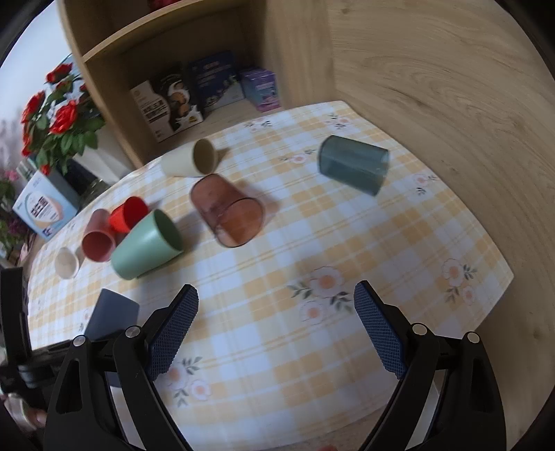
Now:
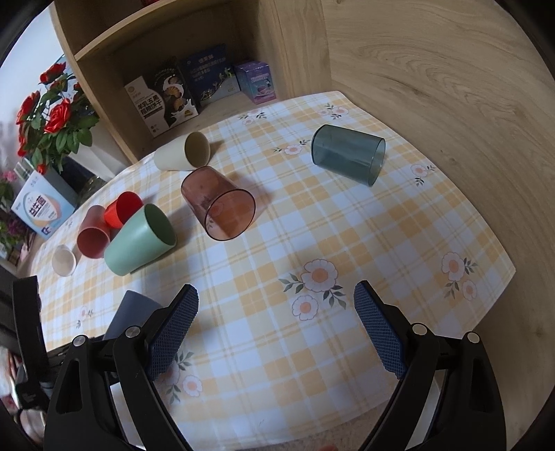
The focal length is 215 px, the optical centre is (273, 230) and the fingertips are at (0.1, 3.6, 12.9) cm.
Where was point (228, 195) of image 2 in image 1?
[237, 203]
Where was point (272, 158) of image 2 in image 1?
[279, 166]
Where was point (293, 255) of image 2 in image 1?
[301, 262]
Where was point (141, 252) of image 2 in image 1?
[148, 257]
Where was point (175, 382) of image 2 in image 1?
[182, 386]
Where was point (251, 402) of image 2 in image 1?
[260, 405]
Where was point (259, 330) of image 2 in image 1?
[268, 335]
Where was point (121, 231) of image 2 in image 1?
[128, 236]
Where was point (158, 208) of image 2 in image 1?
[165, 214]
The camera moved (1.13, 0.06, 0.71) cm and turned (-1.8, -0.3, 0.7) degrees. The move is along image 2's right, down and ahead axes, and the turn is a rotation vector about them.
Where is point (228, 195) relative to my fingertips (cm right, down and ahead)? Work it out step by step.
In image 1: (237, 203)
Lens distortion: too large to triangulate
Depth by eye ≈ 22.5 cm
Right of the camera ≈ -4.9 cm
Down from the camera ≈ -3.8 cm
From the fingertips = (right, down, depth) − fingertips = (-4.9, -3.8, 22.5) − (0.1, 3.6, 12.9) = (-5.0, -7.4, 9.6) cm
Would the fingertips close on that exact spot? no
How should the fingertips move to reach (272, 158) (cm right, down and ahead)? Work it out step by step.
In image 1: (279, 166)
Lens distortion: small
Without the rotation = (279, 166) rotated by (1.8, 0.3, -0.7) degrees = (279, 158)
Disparity in x = 279 − 272 = 7 px, too small to triangulate
Depth by eye ≈ 34.6 cm
Right of the camera ≈ -0.3 cm
Down from the camera ≈ -12.2 cm
From the fingertips = (right, down, depth) − fingertips = (-0.3, -12.2, 34.6) − (0.1, 3.6, 12.9) = (-0.4, -15.8, 21.7) cm
Would the fingertips close on that exact spot? no
